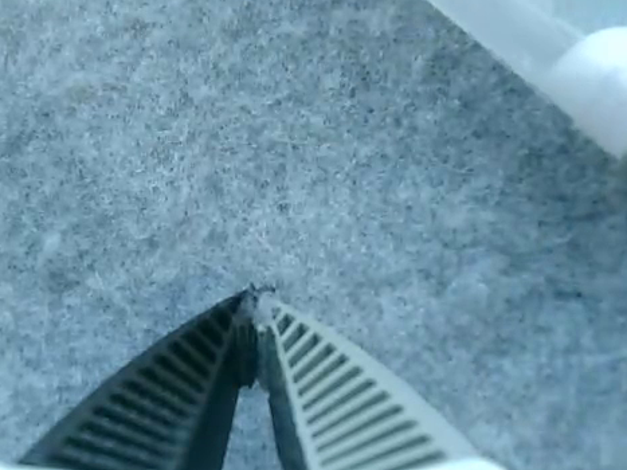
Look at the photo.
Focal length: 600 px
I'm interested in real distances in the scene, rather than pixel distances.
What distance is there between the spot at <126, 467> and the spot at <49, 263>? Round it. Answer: 9 centimetres
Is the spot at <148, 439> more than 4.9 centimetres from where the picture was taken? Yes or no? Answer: yes
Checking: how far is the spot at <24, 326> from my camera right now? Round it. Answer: 16 centimetres
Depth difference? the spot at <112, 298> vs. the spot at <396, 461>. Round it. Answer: 7 centimetres
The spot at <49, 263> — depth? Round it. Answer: 15 centimetres
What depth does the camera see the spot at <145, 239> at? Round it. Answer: 15 centimetres
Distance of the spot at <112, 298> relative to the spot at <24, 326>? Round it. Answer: 3 centimetres
